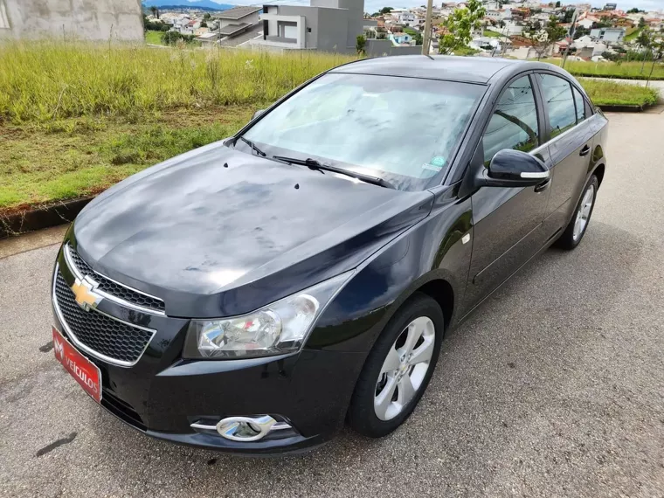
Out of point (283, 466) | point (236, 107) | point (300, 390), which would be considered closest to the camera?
point (300, 390)

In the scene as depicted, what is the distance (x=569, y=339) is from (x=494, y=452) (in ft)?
4.02

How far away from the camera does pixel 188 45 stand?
10.6 metres

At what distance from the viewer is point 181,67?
9344 mm

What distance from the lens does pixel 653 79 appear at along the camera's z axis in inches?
1141

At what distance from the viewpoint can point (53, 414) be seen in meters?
2.26

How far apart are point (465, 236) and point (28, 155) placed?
5.20m

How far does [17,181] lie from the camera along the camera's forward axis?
464 centimetres

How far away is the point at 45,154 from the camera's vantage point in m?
5.49

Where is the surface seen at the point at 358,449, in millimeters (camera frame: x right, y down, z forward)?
(121, 910, 2141)

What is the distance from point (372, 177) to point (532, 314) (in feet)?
5.64

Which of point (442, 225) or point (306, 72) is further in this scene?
point (306, 72)

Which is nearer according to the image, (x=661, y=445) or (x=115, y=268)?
(x=115, y=268)

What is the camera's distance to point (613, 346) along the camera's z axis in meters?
2.97

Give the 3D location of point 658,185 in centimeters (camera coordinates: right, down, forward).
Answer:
(452, -88, 653)

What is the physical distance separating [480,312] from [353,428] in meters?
1.62

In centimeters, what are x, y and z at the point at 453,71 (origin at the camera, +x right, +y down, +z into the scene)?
(75, -110, 291)

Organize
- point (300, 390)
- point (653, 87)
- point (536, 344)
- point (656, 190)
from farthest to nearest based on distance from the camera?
point (653, 87)
point (656, 190)
point (536, 344)
point (300, 390)

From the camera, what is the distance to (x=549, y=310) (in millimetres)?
3357

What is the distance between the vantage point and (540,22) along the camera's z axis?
40.4 m

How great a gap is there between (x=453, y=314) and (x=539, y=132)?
4.88 feet

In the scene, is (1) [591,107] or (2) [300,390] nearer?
(2) [300,390]

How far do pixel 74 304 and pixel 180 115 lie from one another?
6.60 meters
